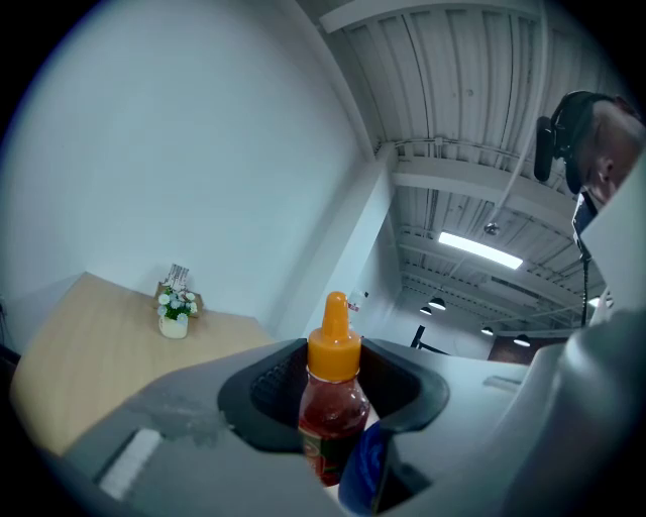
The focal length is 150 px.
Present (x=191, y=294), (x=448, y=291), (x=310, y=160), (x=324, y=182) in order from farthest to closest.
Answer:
(x=448, y=291), (x=324, y=182), (x=310, y=160), (x=191, y=294)

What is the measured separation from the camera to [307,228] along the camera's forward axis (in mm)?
1171

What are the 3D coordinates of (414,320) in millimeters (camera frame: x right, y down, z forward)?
(2545, 1764, 3923)

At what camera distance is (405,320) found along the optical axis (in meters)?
4.026

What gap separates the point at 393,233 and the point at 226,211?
268.1cm

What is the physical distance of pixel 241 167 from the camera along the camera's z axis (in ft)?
2.175

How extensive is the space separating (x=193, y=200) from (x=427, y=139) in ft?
6.925

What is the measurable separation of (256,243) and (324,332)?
2.980ft

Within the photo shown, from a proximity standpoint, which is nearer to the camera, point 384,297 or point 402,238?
point 402,238

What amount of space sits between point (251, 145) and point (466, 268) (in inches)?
160.98

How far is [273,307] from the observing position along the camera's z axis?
3.680ft

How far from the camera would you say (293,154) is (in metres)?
0.866

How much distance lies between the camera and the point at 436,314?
3.900 metres

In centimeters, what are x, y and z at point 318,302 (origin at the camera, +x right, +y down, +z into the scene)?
(-6.5, 32.9, 115.8)

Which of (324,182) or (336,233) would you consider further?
(336,233)

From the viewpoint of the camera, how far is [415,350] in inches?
2.79

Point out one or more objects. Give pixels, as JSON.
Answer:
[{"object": "bottle", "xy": [332, 409]}, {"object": "cloth", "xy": [361, 469]}]

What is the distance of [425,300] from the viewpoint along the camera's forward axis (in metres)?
3.993
